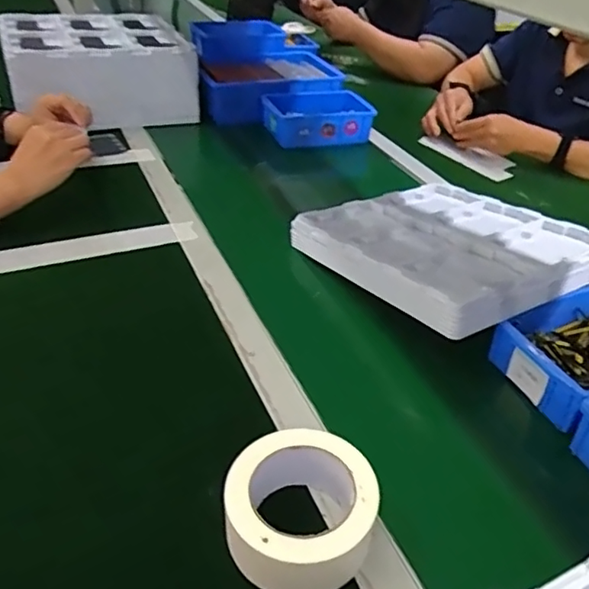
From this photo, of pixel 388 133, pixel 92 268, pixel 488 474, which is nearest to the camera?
pixel 488 474

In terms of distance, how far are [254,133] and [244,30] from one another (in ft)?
1.142

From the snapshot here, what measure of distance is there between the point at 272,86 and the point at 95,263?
0.541m

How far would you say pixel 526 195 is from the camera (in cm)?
93.1

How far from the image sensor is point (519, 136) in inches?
38.69

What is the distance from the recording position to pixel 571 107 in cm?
116.9

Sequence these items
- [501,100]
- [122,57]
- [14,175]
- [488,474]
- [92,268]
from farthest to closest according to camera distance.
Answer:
[501,100], [122,57], [14,175], [92,268], [488,474]

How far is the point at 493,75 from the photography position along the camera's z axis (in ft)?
4.229

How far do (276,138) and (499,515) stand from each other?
772mm

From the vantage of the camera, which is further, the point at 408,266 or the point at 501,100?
the point at 501,100

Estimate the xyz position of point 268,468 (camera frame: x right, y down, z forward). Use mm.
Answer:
(-20, 135, 442)

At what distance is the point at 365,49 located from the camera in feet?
4.762

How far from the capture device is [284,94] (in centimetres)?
110.7

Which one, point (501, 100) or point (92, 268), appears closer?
point (92, 268)

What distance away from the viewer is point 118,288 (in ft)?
2.296

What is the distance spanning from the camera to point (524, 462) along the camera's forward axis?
1.846 feet

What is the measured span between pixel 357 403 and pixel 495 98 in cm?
98.8

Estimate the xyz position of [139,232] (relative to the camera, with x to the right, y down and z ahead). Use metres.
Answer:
(-0.211, -0.085, 0.790)

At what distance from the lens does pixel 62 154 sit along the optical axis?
0.814 meters

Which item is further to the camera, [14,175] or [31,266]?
[14,175]

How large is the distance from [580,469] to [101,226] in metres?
0.665

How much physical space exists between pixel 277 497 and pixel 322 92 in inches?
34.94

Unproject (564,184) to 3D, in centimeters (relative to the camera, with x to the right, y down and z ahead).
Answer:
(49.1, -20.0, 100.9)
